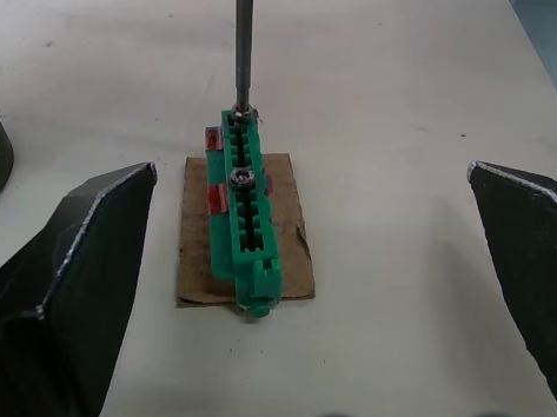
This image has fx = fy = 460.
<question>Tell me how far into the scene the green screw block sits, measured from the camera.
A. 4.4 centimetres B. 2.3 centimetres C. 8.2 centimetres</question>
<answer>C. 8.2 centimetres</answer>
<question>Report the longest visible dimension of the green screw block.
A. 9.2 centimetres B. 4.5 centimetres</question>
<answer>B. 4.5 centimetres</answer>
